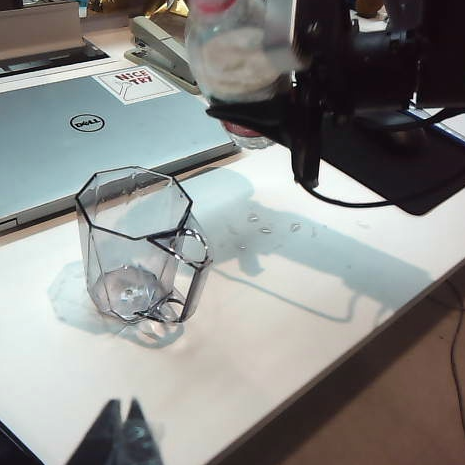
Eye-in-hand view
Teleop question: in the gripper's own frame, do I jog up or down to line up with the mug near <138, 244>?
down
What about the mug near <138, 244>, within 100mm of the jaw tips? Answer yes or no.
no
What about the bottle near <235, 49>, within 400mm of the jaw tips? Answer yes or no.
yes
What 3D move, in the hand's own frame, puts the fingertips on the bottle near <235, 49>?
right by 53mm, up by 40mm, forward by 270mm
